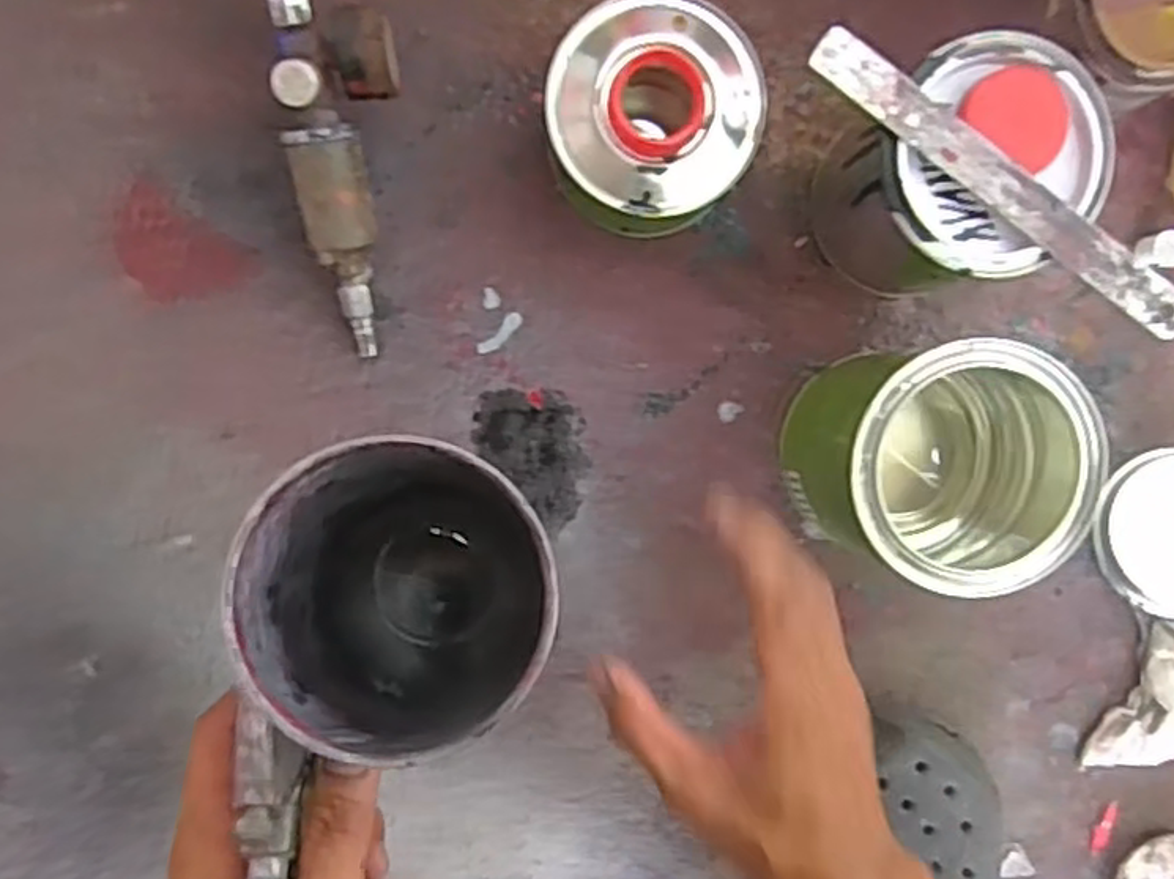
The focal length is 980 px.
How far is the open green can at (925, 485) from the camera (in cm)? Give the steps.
Endpoints: (778, 456), (1110, 456)
Real span ≈ 16.2 cm
Span in the image = 1110 − 778 = 332 px
Distance = focal length × real span ÷ span in the image = 980 × 16.2 ÷ 332 = 47.8 cm
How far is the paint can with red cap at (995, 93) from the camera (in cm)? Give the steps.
Endpoints: (813, 175), (1114, 173)
Real span ≈ 14.6 cm
Span in the image = √((1114 − 813)² + (175 − 173)²) = 301 px
Distance = focal length × real span ÷ span in the image = 980 × 14.6 ÷ 301 = 47.5 cm
